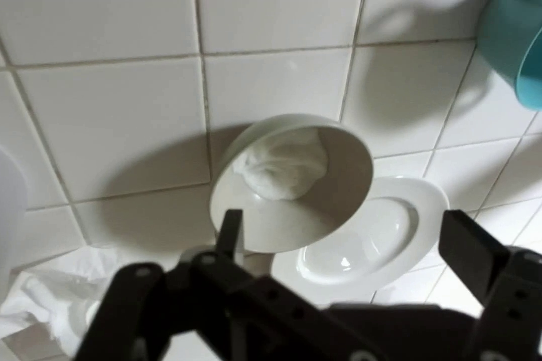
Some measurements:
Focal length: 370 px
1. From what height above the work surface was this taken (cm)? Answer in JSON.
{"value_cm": 24.0}
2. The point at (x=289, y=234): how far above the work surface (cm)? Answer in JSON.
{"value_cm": 4.1}
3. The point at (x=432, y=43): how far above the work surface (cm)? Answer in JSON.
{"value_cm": 0.0}
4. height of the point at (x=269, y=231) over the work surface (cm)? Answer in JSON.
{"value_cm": 3.5}
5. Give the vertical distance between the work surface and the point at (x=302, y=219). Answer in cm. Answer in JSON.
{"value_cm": 3.1}
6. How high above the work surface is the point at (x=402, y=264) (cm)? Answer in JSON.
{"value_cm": 1.8}
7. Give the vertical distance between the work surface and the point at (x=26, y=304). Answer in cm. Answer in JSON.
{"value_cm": 2.7}
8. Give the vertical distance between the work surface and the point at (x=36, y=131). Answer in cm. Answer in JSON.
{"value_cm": 0.0}
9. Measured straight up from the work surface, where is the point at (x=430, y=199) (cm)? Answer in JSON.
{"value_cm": 1.6}
